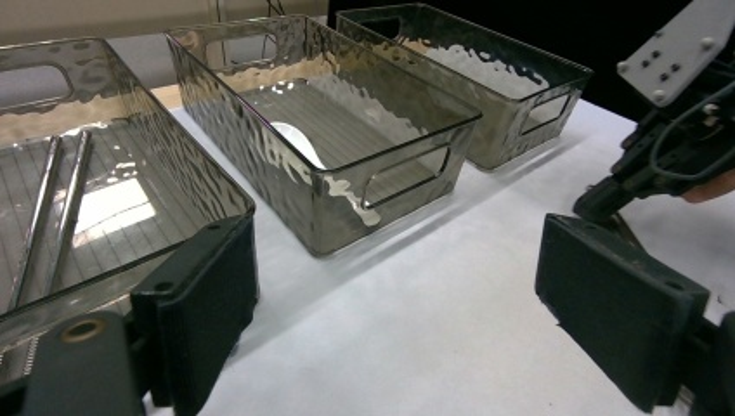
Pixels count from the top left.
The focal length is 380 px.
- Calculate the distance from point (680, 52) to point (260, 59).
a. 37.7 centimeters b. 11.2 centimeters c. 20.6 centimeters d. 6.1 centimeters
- a.
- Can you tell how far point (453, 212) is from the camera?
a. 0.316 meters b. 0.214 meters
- a.
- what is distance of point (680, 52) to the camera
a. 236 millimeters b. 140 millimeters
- a.
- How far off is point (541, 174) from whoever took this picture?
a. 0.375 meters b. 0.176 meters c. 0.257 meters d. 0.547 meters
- a.
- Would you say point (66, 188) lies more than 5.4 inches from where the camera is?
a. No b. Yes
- b.
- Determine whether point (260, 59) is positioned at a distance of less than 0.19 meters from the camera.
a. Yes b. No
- b.
